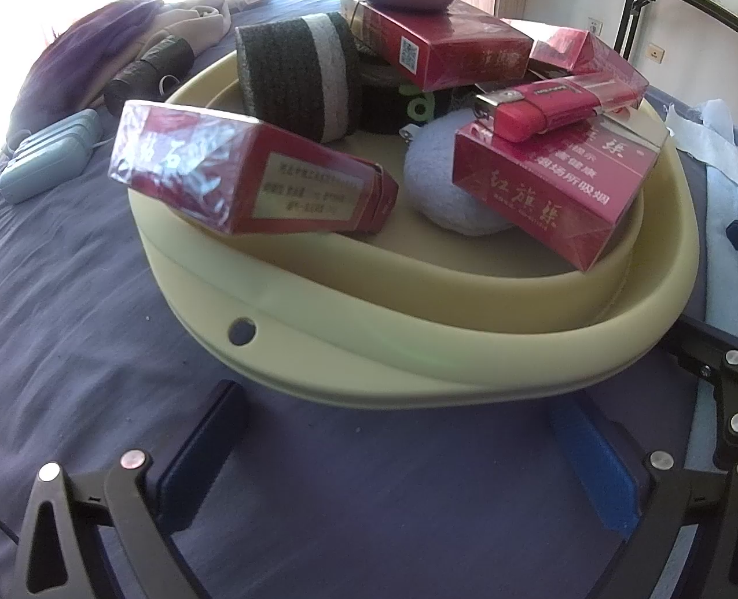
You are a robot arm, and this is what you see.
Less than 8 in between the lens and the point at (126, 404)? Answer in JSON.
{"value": true}

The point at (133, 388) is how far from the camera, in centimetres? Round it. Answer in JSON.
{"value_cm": 12}

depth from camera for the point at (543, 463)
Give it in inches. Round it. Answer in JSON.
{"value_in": 4}

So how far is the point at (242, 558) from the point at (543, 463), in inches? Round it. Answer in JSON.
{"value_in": 4}

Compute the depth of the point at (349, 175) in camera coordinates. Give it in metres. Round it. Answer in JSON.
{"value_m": 0.08}

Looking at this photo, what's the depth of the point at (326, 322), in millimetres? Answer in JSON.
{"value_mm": 67}

